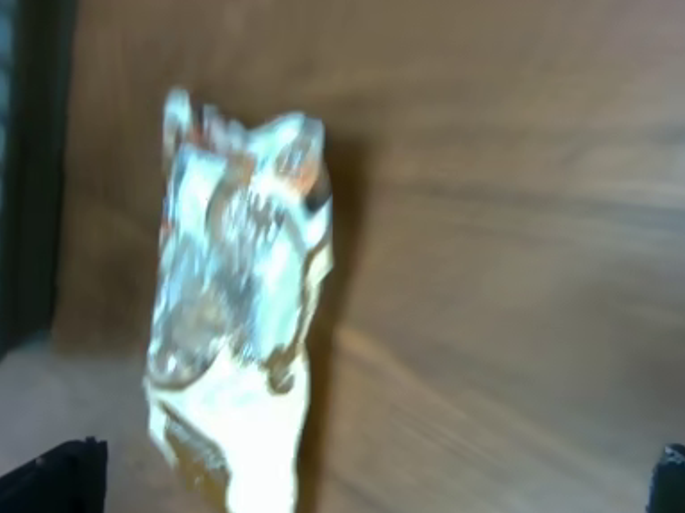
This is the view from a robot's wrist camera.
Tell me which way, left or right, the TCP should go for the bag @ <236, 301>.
Easy: left.
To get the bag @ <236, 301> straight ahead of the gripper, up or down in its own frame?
The gripper should go down.
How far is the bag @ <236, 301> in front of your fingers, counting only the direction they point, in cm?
Roughly 19.5 cm.
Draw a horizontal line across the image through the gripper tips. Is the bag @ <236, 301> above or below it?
The bag @ <236, 301> appears above the gripper tips in the image.
